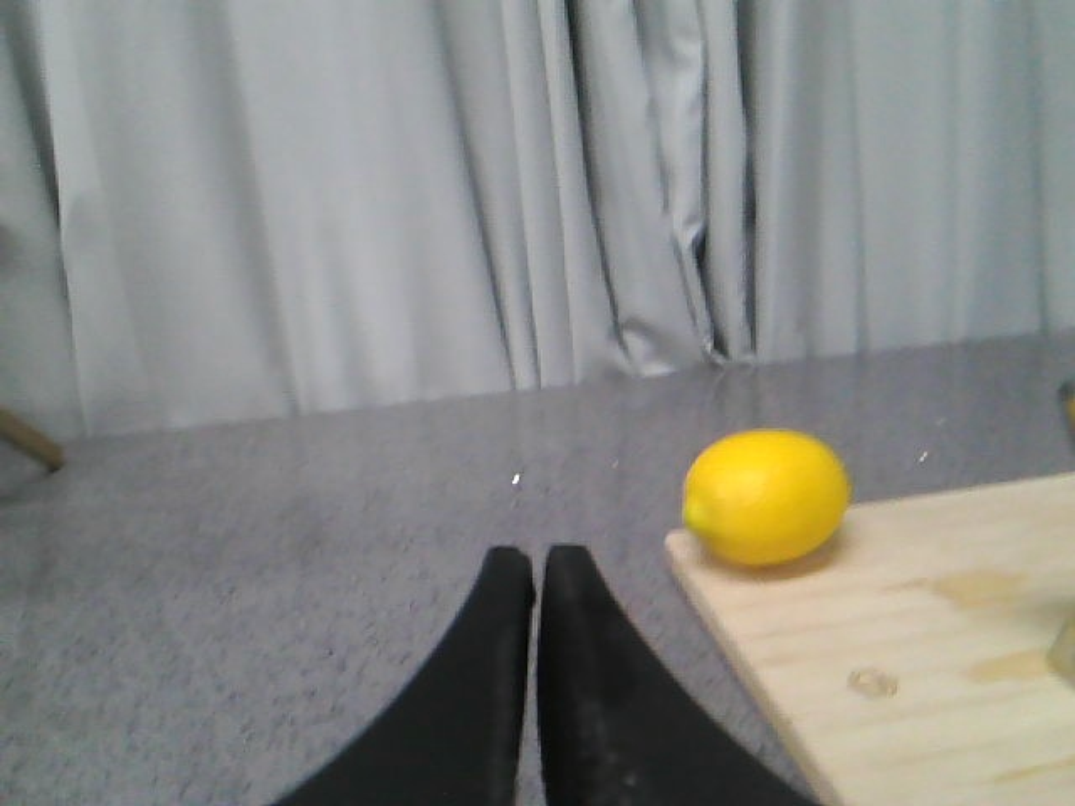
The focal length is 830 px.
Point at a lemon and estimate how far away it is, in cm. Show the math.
Pixel: (766, 494)
Endpoints: (684, 497), (849, 497)
Apparent size = 849 − 684 = 165 px
Real size ≈ 7.7 cm
Depth = focal length × real size ÷ apparent size = 830 × 7.7 ÷ 165 = 38.7 cm
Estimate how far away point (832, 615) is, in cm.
36.4
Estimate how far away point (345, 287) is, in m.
0.736
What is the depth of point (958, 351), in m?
0.770
